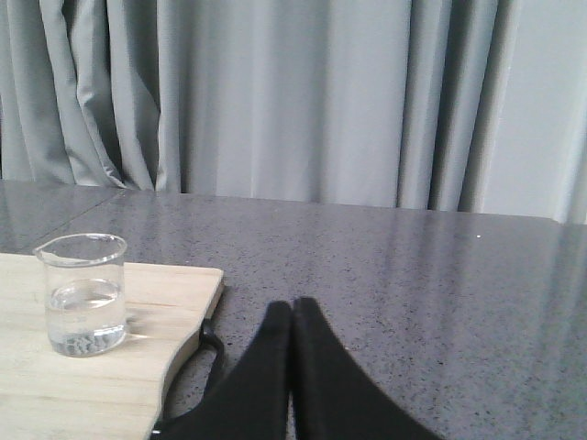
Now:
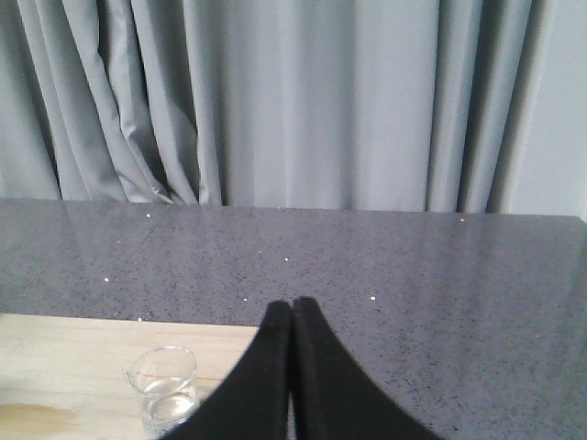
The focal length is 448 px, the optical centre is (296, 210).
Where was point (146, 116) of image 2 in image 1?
[106, 85]
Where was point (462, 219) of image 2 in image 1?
[434, 216]
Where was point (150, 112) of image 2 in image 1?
[111, 82]
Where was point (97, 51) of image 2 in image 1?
[61, 10]
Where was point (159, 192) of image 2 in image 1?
[111, 174]
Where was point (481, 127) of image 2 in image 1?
[453, 122]
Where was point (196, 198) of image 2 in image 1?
[152, 183]
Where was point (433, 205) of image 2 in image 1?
[404, 202]
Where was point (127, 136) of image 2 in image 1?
[82, 103]
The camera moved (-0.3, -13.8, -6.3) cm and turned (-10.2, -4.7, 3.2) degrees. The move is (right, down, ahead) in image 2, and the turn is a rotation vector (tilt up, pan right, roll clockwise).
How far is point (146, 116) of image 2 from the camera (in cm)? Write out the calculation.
Match in image 1: (106, 85)
Lens distortion: small
Without the rotation = (106, 85) rotated by (10.2, 4.7, -3.2) degrees = (128, 10)
Disparity in y = 10 - 116 = -106 px
Pixels from centre = 10 - 210 = -200 px
Depth = (focal length * move down - pixels from centre * move ahead) / disparity = (448 * (-13.8) - (-200) * (-6.3)) / (-106) = (-6182.4 - 1260) / (-106) = -7442.4 / (-106) = 70.2 cm
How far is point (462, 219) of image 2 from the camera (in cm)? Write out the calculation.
Match in image 1: (434, 216)
Lens distortion: small
Without the rotation = (434, 216) rotated by (10.2, 4.7, -3.2) degrees = (476, 125)
Disparity in y = 125 - 219 = -94 px
Pixels from centre = 125 - 210 = -85 px
Depth = (focal length * move down - pixels from centre * move ahead) / disparity = (448 * (-13.8) - (-85) * (-6.3)) / (-94) = (-6182.4 - 535.5) / (-94) = -6717.9 / (-94) = 71.5 cm
